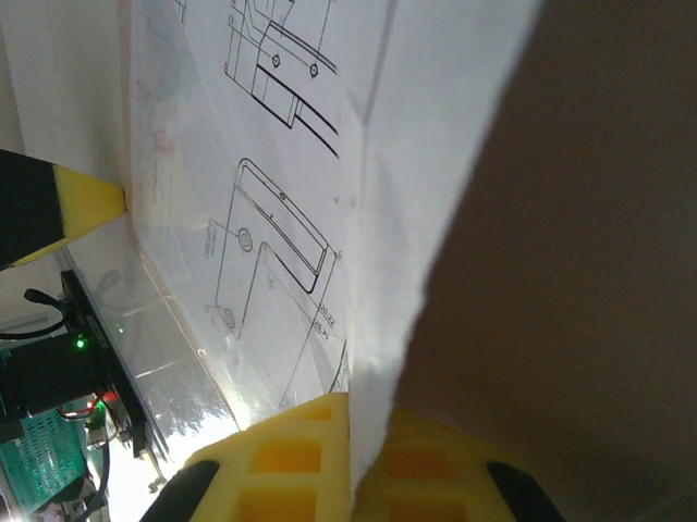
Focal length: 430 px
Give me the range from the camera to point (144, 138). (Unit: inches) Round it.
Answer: About 8in.
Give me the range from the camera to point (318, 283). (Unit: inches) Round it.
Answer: About 5in.
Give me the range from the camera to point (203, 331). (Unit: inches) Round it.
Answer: About 8in.
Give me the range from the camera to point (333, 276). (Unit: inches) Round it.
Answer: About 4in.
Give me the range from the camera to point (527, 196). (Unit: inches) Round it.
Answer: About 3in.
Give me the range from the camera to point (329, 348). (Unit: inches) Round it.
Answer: About 5in.
